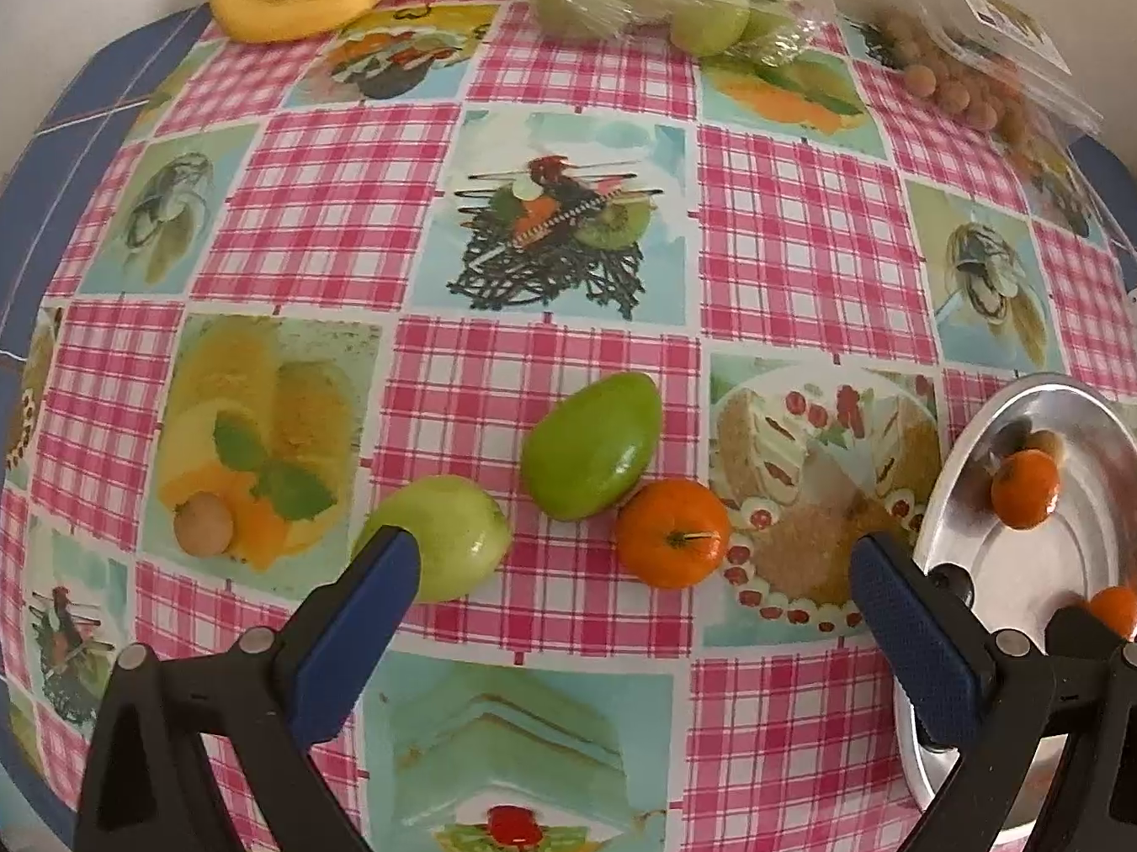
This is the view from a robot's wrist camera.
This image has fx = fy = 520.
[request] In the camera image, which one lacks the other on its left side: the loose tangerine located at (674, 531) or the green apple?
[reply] the green apple
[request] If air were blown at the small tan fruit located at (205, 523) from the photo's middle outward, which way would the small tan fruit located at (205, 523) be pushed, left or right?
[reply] left
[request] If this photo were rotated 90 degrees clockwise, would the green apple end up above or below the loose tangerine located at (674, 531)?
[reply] above
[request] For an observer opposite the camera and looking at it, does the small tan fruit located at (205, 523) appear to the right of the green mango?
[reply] yes
